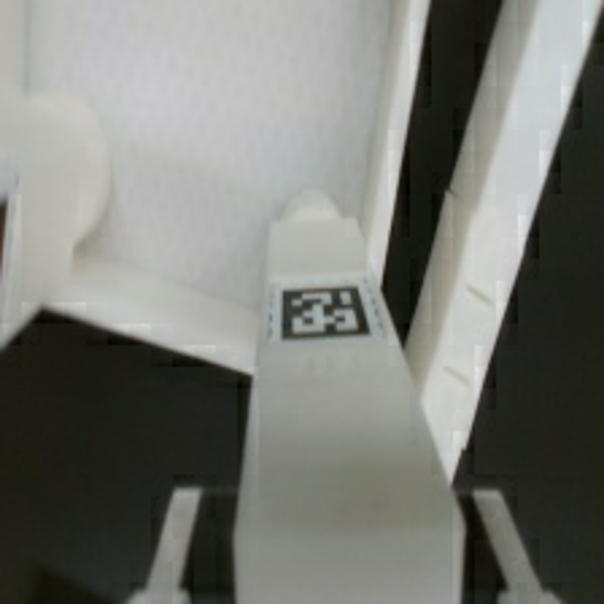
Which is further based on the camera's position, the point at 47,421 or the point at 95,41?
the point at 47,421

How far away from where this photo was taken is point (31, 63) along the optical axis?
0.562 ft

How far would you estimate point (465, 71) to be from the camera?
0.575 feet

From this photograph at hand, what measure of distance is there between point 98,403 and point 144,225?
2.13 inches

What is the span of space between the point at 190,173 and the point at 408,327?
103 mm

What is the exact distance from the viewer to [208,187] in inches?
7.14

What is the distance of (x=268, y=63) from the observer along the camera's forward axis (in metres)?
0.174

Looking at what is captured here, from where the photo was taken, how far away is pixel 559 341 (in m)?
0.196

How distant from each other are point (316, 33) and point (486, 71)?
68 mm

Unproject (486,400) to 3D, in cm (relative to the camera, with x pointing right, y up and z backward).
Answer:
(8.5, -2.7, -20.1)

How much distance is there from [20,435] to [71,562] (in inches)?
1.69

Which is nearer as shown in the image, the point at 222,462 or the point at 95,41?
the point at 95,41

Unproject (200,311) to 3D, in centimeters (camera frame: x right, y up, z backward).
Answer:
(-4.5, -0.3, -18.0)

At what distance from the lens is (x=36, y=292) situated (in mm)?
140

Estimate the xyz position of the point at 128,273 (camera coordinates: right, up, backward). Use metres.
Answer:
(-0.076, 0.006, -0.183)

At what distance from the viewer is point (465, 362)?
0.539 ft

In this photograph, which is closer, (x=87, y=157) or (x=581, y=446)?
(x=87, y=157)

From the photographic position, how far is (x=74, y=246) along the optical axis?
16.4 centimetres

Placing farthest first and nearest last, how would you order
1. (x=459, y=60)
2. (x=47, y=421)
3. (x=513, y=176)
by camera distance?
(x=47, y=421)
(x=459, y=60)
(x=513, y=176)

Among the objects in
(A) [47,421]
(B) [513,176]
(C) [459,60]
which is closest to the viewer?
(B) [513,176]

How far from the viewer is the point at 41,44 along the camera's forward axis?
17.0 cm

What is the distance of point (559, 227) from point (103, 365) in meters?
0.206

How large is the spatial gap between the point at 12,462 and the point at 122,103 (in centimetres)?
11.3
